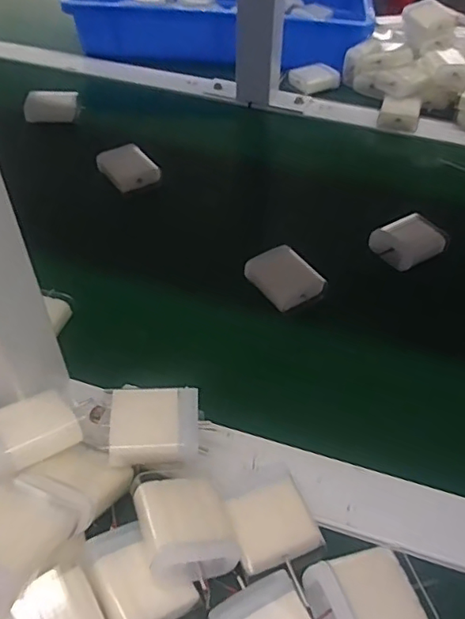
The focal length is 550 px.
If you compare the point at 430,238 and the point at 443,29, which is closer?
the point at 430,238

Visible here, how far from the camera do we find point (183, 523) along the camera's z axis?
0.859 ft

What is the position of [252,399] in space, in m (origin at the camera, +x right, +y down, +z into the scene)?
(0.042, 0.185, 1.125)

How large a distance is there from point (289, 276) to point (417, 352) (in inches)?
32.20

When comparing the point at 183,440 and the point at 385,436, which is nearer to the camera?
the point at 183,440

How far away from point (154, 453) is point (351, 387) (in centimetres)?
90.5

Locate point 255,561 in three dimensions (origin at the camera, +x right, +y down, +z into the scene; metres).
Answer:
(0.011, 0.122, 0.263)

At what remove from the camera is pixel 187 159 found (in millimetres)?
671

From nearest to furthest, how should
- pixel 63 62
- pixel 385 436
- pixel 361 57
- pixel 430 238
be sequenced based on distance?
1. pixel 430 238
2. pixel 361 57
3. pixel 63 62
4. pixel 385 436

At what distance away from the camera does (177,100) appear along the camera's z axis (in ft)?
2.053

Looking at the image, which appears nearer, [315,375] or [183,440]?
[183,440]

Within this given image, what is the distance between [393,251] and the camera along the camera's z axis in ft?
1.431

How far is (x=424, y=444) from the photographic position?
107.2cm

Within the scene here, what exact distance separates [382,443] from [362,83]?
707 millimetres

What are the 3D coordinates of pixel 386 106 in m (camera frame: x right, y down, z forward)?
(0.166, -0.219, 0.590)

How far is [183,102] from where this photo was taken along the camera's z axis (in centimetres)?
62.9

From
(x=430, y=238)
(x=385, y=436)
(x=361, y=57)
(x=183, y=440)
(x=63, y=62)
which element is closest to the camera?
(x=183, y=440)

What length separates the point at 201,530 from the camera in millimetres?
261

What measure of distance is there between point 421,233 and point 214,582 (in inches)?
12.19

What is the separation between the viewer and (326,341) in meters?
1.146

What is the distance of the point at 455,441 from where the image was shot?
1.056 meters

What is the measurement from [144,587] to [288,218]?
1.816 ft

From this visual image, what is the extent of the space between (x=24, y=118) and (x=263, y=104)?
10.00 inches
